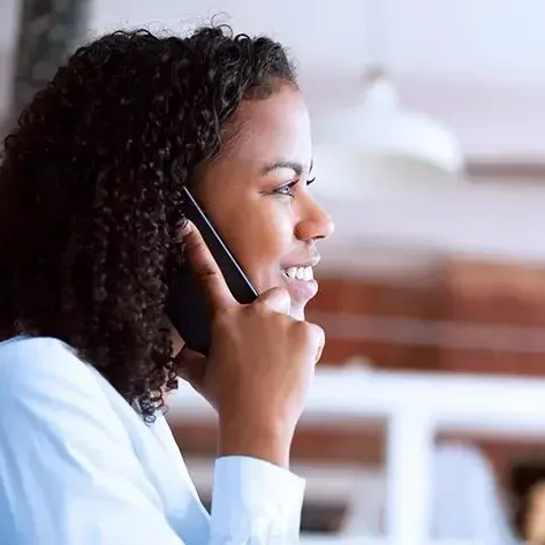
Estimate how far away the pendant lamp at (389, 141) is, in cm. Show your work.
Edges: (314, 146), (461, 147)
True size ≈ 32.1 cm
Size in pixels = sqrt((461 - 314)^2 + (147 - 146)^2) = 147 px
Focal length ≈ 1150 px
Distance from the camera = focal length * true size / size in pixels = 1150 * 32.1 / 147 = 251.1 cm
